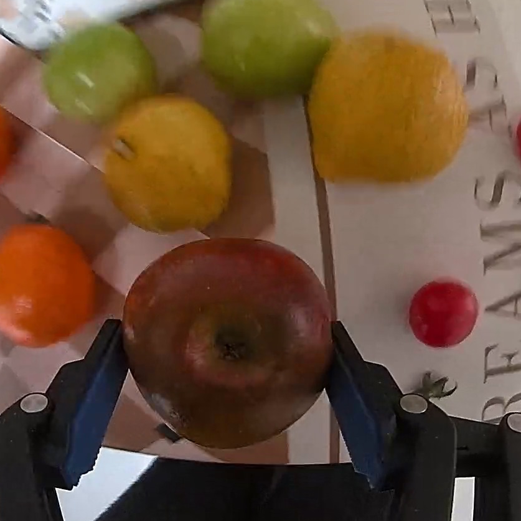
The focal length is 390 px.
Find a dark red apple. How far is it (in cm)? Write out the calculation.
Position in the image: (228, 297)
Opposite edges: (127, 359), (331, 326)
Size in pixels = sqrt((331 - 127)^2 + (359 - 326)^2) = 207 px
True size ≈ 5.3 cm
Depth = focal length * true size / size in pixels = 390 * 5.3 / 207 = 10.0 cm
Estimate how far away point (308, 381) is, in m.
0.089
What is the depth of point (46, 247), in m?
0.167
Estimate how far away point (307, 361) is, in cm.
8.8
